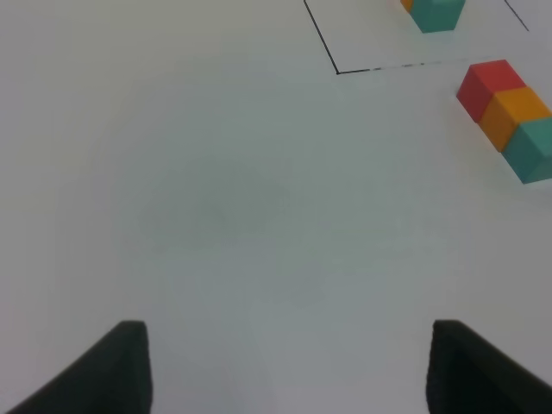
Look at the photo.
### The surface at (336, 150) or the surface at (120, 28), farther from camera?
surface at (120, 28)

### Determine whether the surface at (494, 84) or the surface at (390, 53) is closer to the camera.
surface at (494, 84)

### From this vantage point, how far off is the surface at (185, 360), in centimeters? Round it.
34

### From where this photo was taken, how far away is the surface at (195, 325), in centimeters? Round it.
36

